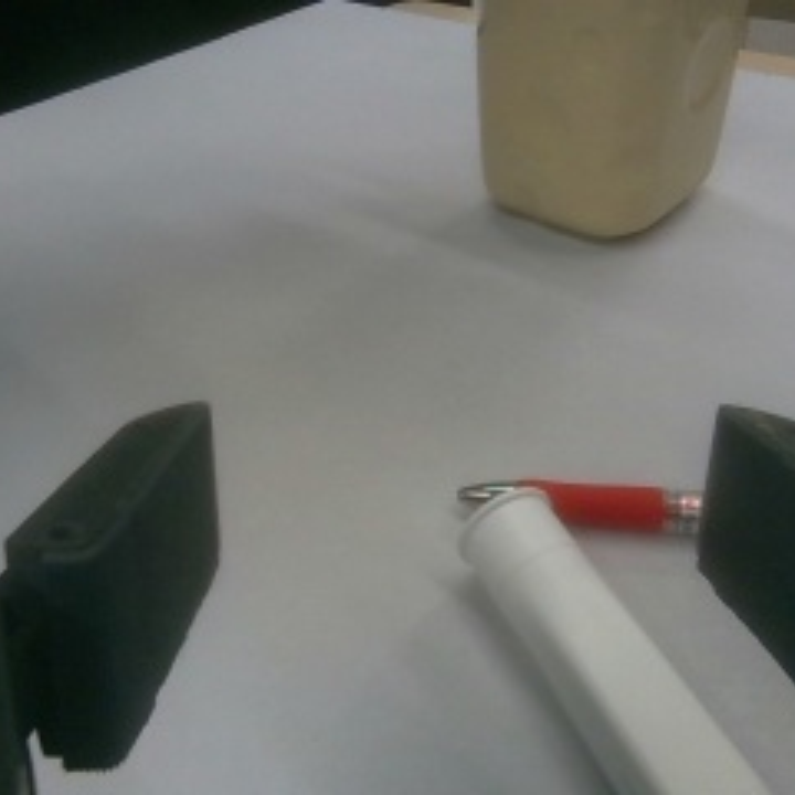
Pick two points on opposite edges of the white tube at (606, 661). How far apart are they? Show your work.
True span: about 2.3 cm
Edge pixels: (561, 697), (645, 632)
Apparent span = sqrt((645 - 561)^2 + (697 - 632)^2) = 106 px
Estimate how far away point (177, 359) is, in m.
0.271
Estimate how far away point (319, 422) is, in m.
0.239
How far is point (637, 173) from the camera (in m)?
0.277
